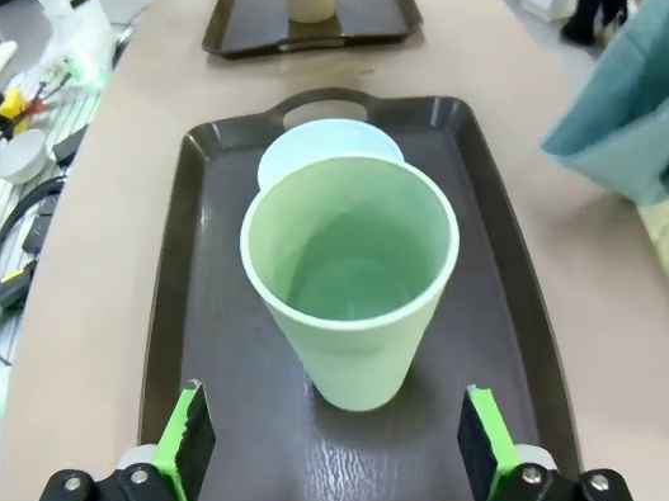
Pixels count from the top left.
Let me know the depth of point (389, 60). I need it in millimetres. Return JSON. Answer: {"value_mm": 509}
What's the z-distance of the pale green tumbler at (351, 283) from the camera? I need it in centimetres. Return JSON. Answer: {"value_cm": 26.3}
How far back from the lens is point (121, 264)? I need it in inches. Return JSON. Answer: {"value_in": 15.1}
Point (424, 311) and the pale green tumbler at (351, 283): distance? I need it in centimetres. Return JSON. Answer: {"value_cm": 9.9}
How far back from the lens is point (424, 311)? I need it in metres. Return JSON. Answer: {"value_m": 0.168}
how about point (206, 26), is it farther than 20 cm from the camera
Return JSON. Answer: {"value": true}
